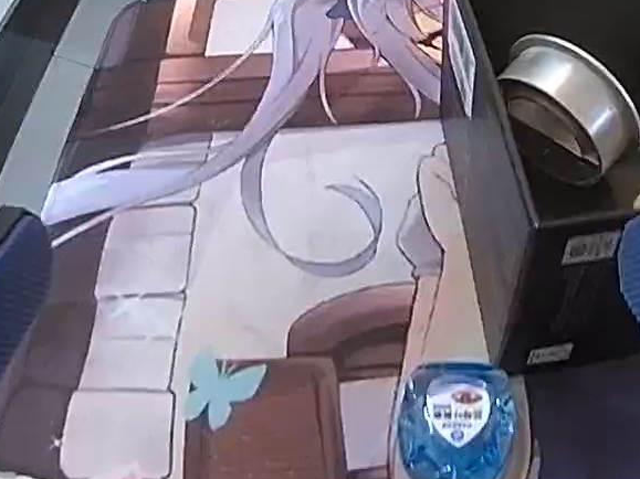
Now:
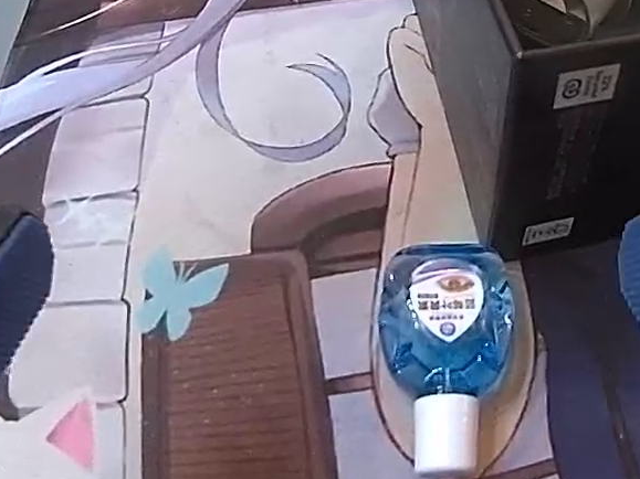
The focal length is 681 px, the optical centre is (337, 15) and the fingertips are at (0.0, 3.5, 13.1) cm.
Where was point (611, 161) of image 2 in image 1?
[610, 304]
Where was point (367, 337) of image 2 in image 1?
[386, 436]
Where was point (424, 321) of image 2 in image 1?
[437, 428]
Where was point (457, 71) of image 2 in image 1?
[479, 206]
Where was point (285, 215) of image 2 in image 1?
[319, 325]
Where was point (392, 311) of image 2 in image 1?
[410, 417]
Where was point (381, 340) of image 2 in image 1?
[399, 440]
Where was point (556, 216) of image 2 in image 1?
[558, 342]
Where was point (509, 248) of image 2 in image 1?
[514, 366]
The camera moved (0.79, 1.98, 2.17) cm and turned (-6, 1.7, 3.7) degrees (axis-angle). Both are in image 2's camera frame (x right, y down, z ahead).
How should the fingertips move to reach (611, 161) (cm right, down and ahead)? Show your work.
Match in image 1: (610, 304)
Lens distortion: too large to triangulate
Estimated depth ≈ 13.6 cm
Right of the camera ≈ 5.9 cm
Down from the camera ≈ 3.2 cm
Offset = (right, down, depth) − fingertips = (5.9, 3.2, 13.6) − (0.0, 3.5, 13.1) = (5.9, -0.3, 0.5) cm
If I closed now, would that point be between the fingertips? no
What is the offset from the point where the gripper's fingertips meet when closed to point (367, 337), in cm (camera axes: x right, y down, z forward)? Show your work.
Match in image 1: (386, 436)
Lens distortion: too large to triangulate
Estimated depth ≈ 14.9 cm
Right of the camera ≈ 0.7 cm
Down from the camera ≈ 7.7 cm
Offset = (right, down, depth) − fingertips = (0.7, 7.7, 14.9) − (0.0, 3.5, 13.1) = (0.7, 4.2, 1.8) cm
If I closed now, would that point be between the fingertips? no
